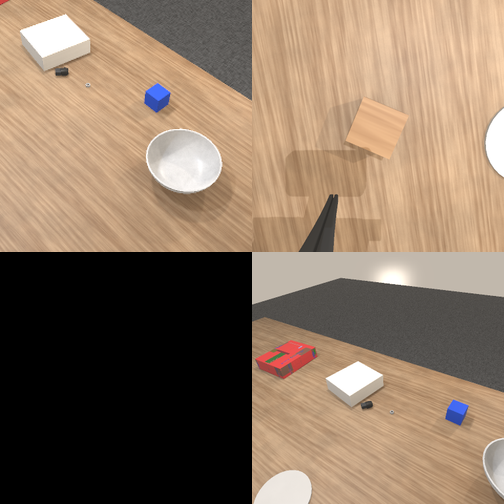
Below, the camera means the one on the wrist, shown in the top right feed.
Query: Compared with the spot at pixel [354, 143], is the spot at pixel [302, 168] farther from the camera? Return JSON.
Result: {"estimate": true}
Query: quick q: the spot at pixel [373, 170] farther from cam than the cube near [377, 128]? Return JSON.
Result: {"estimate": true}
Query: Distance between the cube near [377, 128] and the spot at pixel [254, 71] please
In inches, please. Return JSON.
Result: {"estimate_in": 6.8}
Query: For this image, is the spot at pixel [254, 71] less than 8.2 in away from the camera? Return JSON.
Result: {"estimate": false}
Query: In this picture, how far from the camera is the spot at pixel [451, 78] in inches? Return JSON.
Result: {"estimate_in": 11.2}
Query: Not the pixel distance, the real one: how far is the spot at pixel [449, 133] from the spot at pixel [501, 118] in inches? Return JSON.
Result: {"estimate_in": 2.4}
Query: how far is the spot at pixel [354, 143] from the spot at pixel [302, 168] in real life
In inches, please. Return JSON.
Result: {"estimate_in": 3.9}
Query: How far into the scene is the spot at pixel [501, 118], counting from the camera in inches? Return JSON.
Result: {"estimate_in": 11.2}
